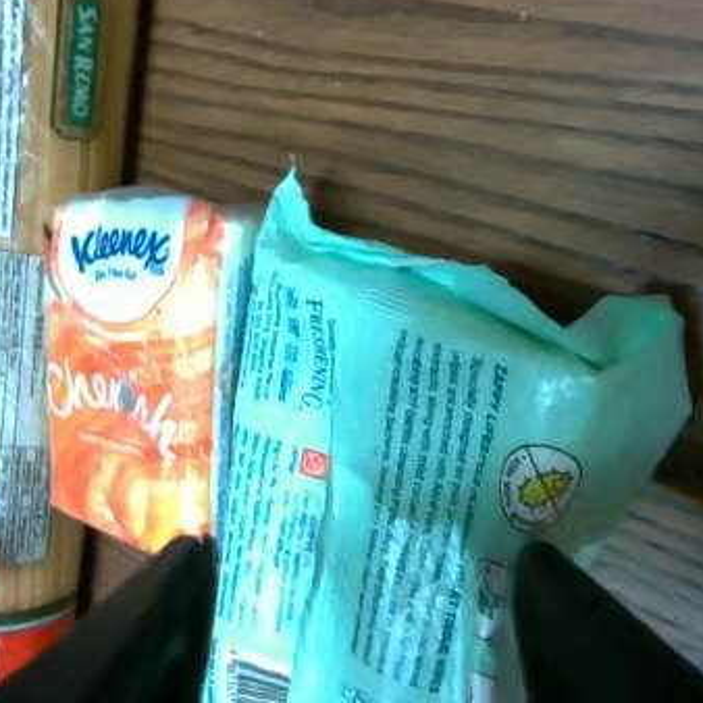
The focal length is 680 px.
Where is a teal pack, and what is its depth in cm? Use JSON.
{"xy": [417, 454], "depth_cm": 10.0}
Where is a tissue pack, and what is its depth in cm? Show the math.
Pixel: (129, 373)
Opposite edges: (116, 540), (155, 191)
Span in the image = √((155 - 116)² + (540 - 191)²) = 351 px
True span ≈ 7.6 cm
Depth = focal length × true span / span in the image = 680 × 7.6 / 351 = 14.7 cm
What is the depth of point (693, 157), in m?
0.10
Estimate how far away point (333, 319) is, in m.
0.11
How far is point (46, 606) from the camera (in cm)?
18.3
